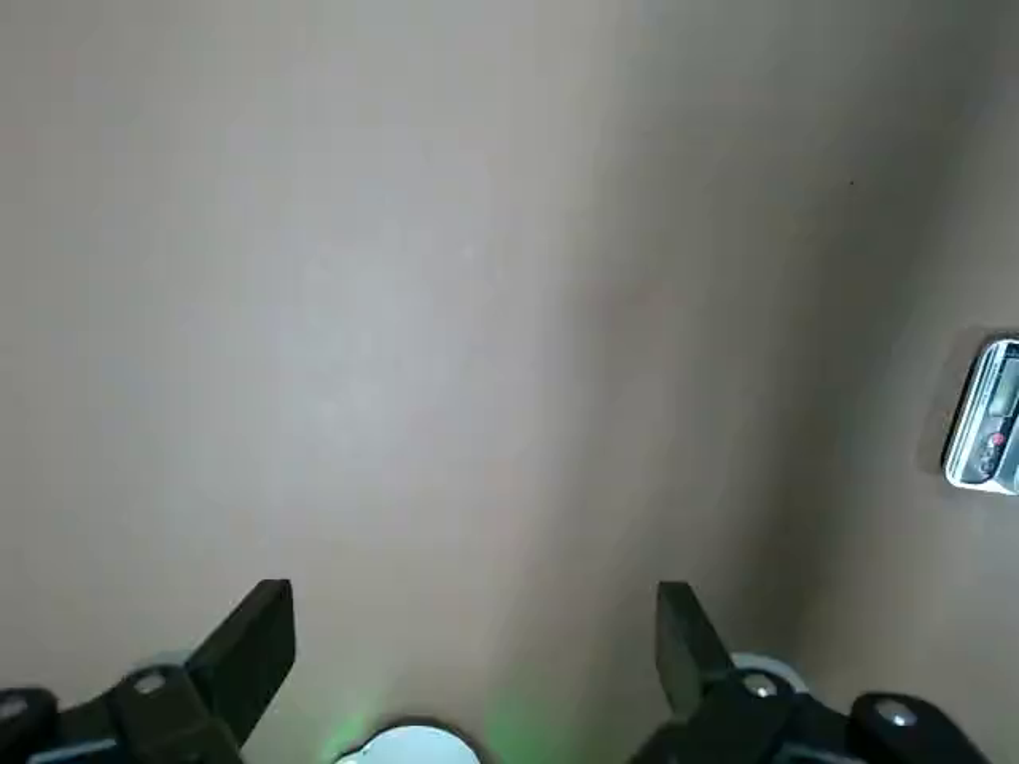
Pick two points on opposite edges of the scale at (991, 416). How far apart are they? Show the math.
True size ≈ 13.8 cm
Edge pixels: (979, 352), (979, 491)
Apparent size = 491 - 352 = 139 px
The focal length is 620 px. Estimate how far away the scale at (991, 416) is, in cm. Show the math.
Depth = focal length * true size / apparent size = 620 * 13.8 / 139 = 61.6 cm
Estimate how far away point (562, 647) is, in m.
0.66
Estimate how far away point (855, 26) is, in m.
0.52
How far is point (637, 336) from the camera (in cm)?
58.0
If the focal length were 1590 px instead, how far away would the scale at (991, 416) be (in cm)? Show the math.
Depth = focal length * true size / apparent size = 1590 * 13.8 / 139 = 157.9 cm
